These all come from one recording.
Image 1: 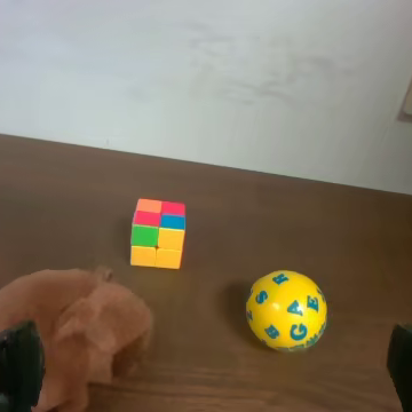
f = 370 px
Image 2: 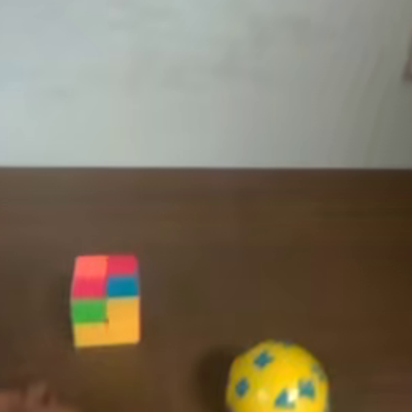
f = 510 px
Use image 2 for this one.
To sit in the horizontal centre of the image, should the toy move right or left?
left
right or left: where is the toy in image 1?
left
